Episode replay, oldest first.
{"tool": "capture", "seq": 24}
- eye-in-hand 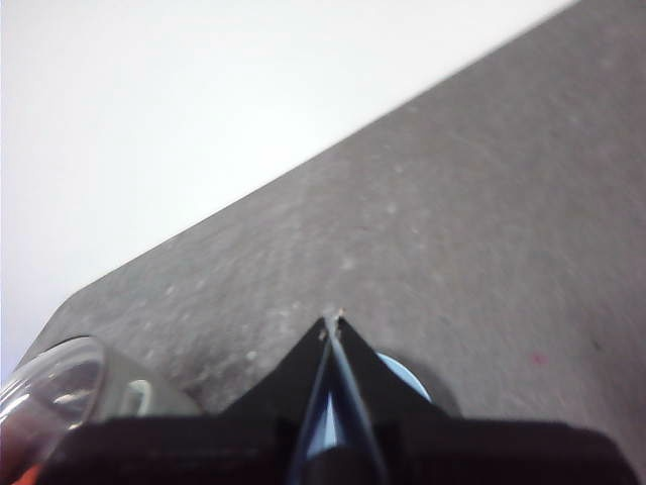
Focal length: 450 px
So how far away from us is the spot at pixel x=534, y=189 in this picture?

16.8 inches

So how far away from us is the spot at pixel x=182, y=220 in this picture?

36.1 inches

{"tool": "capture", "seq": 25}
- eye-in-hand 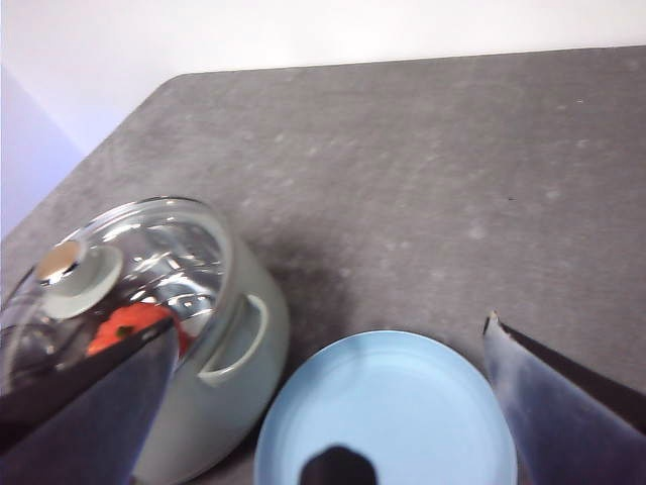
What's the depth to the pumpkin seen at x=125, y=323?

15.8 inches

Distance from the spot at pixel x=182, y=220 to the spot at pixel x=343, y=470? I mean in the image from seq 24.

35.1 inches

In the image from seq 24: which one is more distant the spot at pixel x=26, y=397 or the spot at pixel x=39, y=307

The spot at pixel x=39, y=307

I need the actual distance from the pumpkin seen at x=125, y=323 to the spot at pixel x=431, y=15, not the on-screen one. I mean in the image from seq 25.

23.5 inches

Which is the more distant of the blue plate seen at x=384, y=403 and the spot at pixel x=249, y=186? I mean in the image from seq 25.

The spot at pixel x=249, y=186

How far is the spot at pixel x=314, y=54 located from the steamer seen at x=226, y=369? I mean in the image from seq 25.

26.2 inches

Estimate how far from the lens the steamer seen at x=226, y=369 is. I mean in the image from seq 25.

12.7 inches

